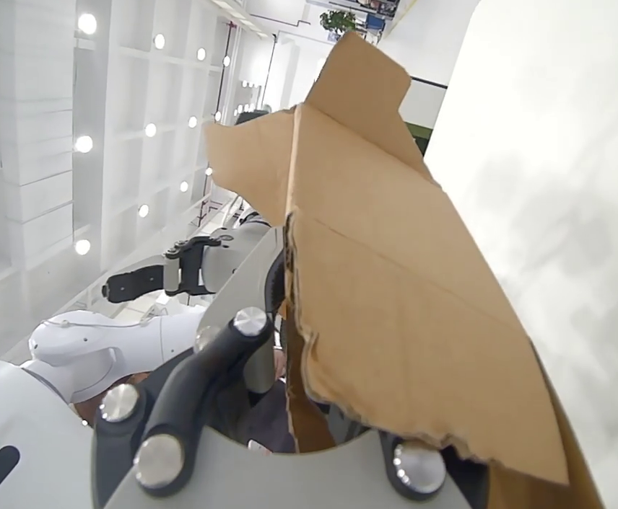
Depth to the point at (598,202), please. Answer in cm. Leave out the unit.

22.3

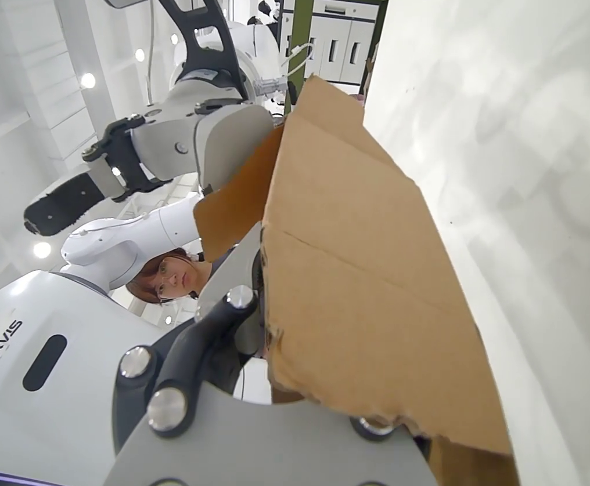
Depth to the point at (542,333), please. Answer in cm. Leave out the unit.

16.2

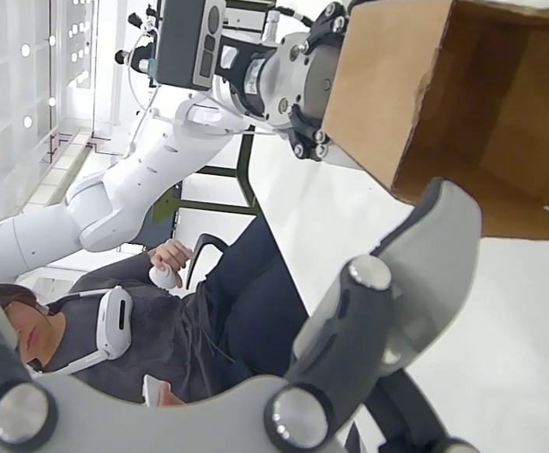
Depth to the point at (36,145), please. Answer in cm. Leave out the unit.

541.8

